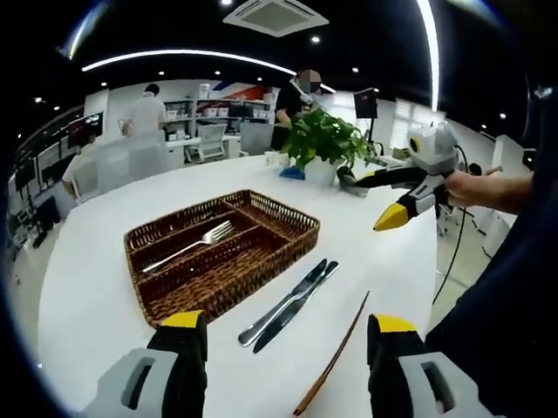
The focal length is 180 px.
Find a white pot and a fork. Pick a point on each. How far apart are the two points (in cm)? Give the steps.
White pot: pixel (320, 171), depth ≈ 72.2 cm
Fork: pixel (214, 235), depth ≈ 35.0 cm
Offset across the image ≈ 36.6 cm
Depth offset = 72.2 - 35.0 = 37.2 cm
Distance = sqrt(offset across the image^2 + depth offset^2) = sqrt(36.6^2 + 37.2^2) = 52.2 cm
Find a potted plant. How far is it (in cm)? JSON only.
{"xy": [324, 143], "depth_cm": 61.0}
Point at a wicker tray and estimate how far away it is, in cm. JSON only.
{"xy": [214, 278], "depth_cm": 27.2}
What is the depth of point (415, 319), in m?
0.23
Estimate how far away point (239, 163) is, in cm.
100.0
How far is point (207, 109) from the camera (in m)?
3.36
